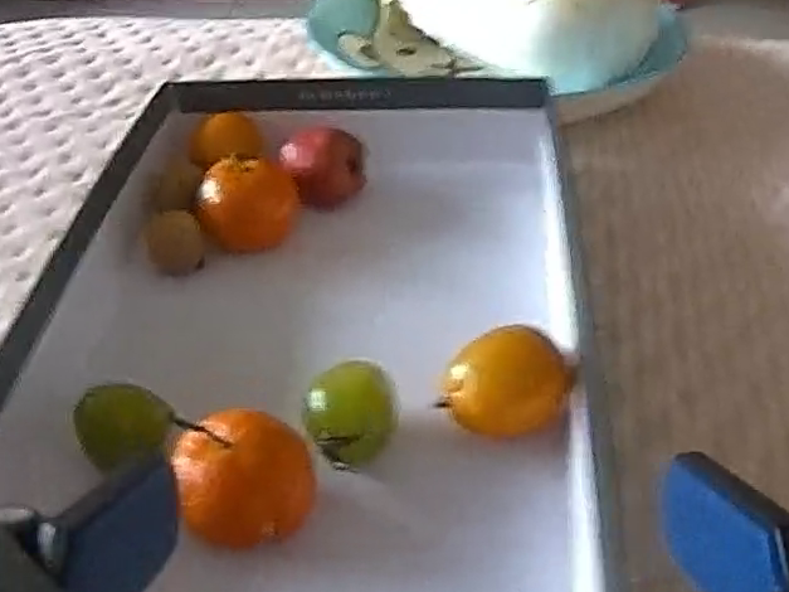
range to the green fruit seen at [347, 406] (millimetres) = 267
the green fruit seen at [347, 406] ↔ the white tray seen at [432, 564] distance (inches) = 2.0
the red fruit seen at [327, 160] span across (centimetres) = 3.2
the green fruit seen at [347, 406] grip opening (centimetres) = 2.7
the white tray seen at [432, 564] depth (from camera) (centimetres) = 24.9
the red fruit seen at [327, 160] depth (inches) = 14.9
